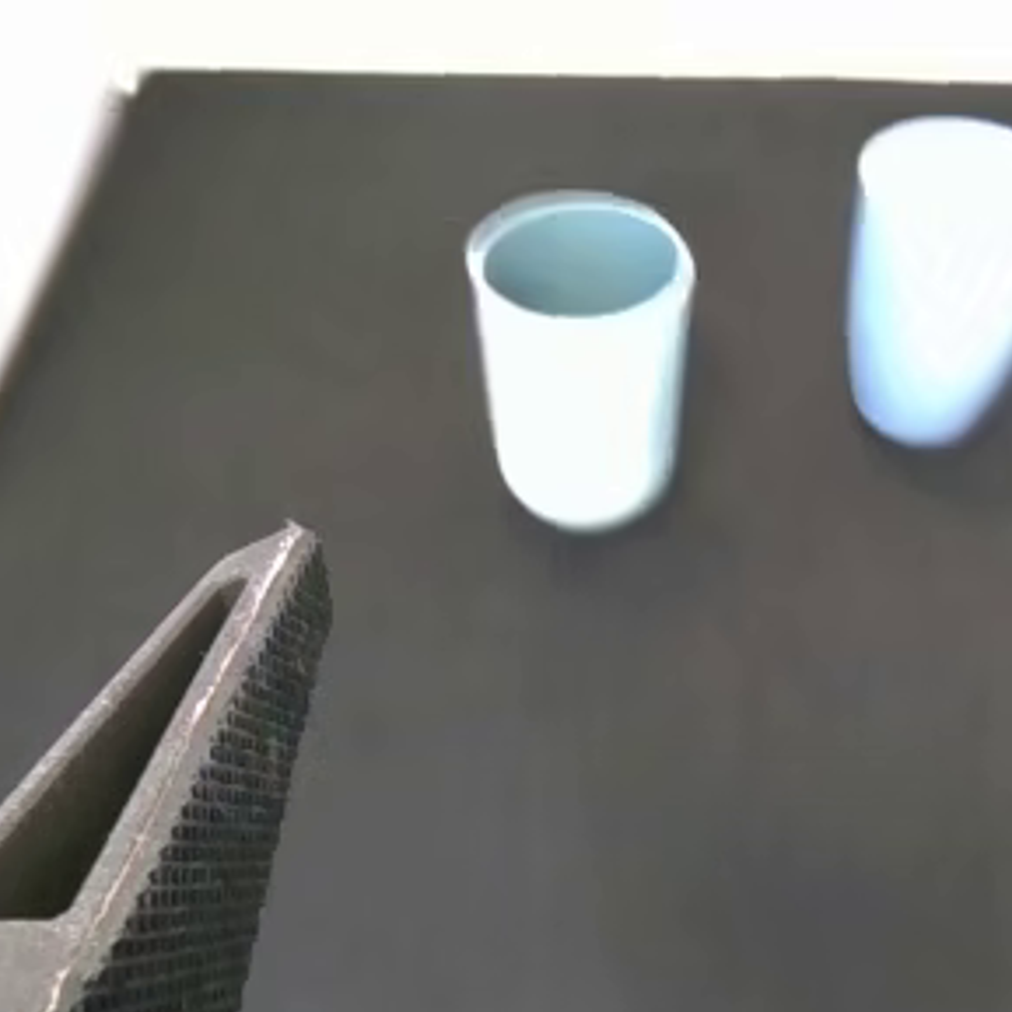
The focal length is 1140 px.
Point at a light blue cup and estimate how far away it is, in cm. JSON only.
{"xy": [968, 194], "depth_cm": 42.3}
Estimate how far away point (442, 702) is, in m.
0.38
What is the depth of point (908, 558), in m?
0.42
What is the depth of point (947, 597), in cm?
41.4
